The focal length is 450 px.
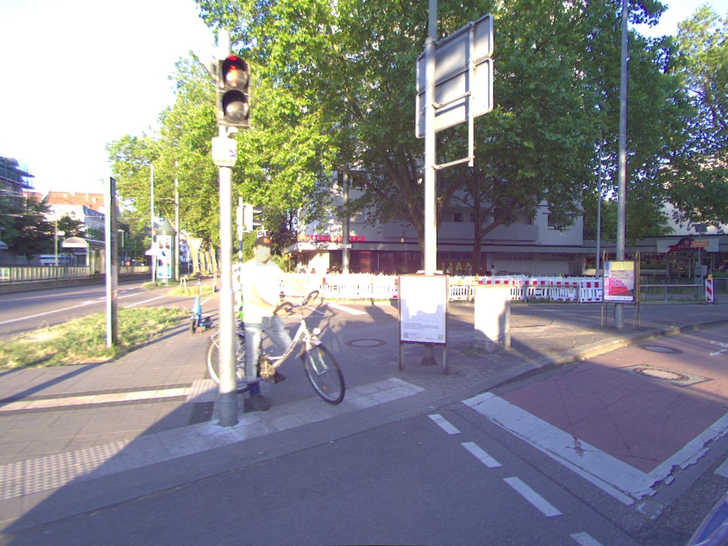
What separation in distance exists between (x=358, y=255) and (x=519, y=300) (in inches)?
1015

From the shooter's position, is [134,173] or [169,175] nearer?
[169,175]

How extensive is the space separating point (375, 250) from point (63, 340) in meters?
30.6

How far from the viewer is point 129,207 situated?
58.9m

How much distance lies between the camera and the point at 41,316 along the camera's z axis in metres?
13.9

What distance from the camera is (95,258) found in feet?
129

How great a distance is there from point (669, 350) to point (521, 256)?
35688 mm

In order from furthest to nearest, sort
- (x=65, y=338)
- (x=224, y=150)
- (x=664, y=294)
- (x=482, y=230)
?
(x=482, y=230) → (x=664, y=294) → (x=65, y=338) → (x=224, y=150)

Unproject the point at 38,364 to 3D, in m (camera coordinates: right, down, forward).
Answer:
(-4.79, 1.30, 6.86)

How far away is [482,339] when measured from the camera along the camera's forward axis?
6999 mm

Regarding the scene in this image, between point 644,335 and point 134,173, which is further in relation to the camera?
point 134,173

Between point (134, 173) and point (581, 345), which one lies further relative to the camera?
point (134, 173)

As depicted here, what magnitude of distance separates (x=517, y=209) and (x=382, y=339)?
3196 cm

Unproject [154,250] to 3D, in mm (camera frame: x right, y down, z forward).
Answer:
(-14791, -1568, 32520)

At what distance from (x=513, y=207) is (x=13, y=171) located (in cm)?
8147

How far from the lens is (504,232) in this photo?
40590 millimetres

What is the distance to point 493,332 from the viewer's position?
6.92 meters

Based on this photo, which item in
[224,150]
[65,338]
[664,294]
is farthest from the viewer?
[664,294]

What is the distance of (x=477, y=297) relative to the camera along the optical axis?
7.01 meters

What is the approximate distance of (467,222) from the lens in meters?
39.7

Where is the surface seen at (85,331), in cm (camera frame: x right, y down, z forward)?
(-582, 117, 968)

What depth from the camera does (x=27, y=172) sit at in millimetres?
79316

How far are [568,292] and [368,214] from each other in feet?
60.0
